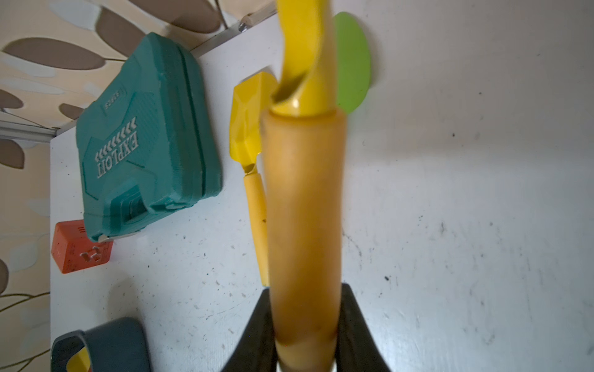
Input: Between the spot at pixel (x=485, y=197) and the spot at pixel (x=355, y=261), which is at greater depth?
Output: The spot at pixel (x=355, y=261).
Input: what depth is the spot at pixel (x=436, y=28) at
(Unit: cm)
Output: That's 15.6 centimetres.
Input: hey which is further back, the spot at pixel (x=269, y=335) or the spot at pixel (x=140, y=88)
Output: The spot at pixel (x=140, y=88) is farther.
Input: Depth ordering question: the spot at pixel (x=122, y=291) in front of the spot at pixel (x=523, y=196) relative to the camera? Return a boolean.
Output: false
Input: In the actual world, the spot at pixel (x=122, y=291) is how far from the spot at pixel (x=436, y=28)? (Unit: cm)
Output: About 53.7 centimetres apart.
Input: How much is the distance from the spot at pixel (x=485, y=197) to the spot at pixel (x=140, y=88)? (Unit: cm)
Output: Around 34.0 centimetres, point to point.
